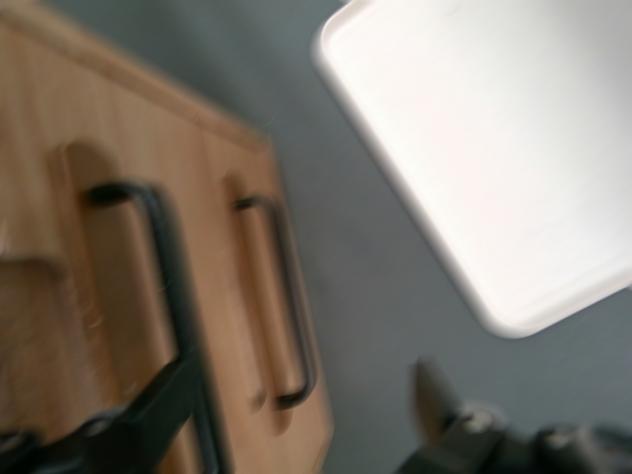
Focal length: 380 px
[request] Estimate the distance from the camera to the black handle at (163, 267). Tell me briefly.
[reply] Maybe 5.8 in.
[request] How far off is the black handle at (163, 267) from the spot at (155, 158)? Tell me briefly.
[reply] Approximately 3.3 in.
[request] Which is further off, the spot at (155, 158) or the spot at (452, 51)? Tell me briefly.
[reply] Looks like the spot at (452, 51).
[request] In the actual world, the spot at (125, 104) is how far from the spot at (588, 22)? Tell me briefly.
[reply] Looks like 16.2 in.
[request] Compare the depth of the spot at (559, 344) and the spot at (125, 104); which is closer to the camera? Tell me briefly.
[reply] The closer one is the spot at (125, 104).
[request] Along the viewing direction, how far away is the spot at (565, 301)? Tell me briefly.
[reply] The camera is 14.8 in from the spot at (565, 301).
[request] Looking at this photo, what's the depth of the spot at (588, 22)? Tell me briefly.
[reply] It's 14.0 in away.
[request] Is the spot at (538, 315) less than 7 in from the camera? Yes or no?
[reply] No.
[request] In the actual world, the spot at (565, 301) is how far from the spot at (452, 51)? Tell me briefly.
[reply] approx 10.8 in
